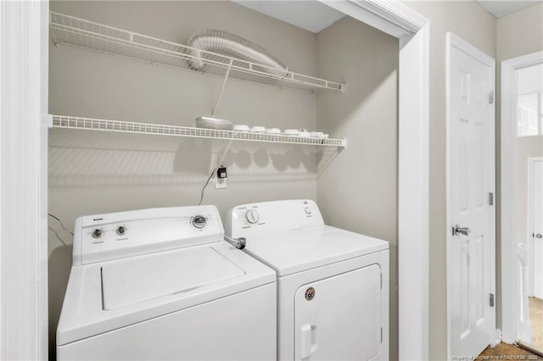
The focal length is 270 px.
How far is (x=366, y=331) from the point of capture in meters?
1.43

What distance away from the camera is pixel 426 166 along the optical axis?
1.52 metres

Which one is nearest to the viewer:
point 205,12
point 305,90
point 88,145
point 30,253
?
point 30,253

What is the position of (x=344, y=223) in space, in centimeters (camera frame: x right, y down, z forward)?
(58, 34, 211)

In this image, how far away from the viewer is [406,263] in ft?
5.21

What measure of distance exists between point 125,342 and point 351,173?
5.61ft

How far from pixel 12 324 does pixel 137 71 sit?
1440mm

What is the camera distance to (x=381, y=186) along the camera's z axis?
5.95 ft

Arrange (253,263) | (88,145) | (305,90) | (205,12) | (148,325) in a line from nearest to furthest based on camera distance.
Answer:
(148,325) → (253,263) → (88,145) → (205,12) → (305,90)

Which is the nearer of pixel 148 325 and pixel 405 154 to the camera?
pixel 148 325

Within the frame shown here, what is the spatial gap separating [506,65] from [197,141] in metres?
2.41

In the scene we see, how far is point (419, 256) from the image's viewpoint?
4.99 feet

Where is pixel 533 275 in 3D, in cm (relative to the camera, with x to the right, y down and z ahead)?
(314, 115, 319)

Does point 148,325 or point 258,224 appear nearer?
point 148,325

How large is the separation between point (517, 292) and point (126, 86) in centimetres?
329

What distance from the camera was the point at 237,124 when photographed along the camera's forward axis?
1968mm

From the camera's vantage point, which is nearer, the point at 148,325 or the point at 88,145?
the point at 148,325

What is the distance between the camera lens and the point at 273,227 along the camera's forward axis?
5.79 feet

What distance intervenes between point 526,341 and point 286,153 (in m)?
2.52

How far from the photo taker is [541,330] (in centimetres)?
238

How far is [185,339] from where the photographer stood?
919mm

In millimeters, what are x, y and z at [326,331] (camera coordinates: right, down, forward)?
(261, 722, 1266)

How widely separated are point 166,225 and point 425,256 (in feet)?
4.82
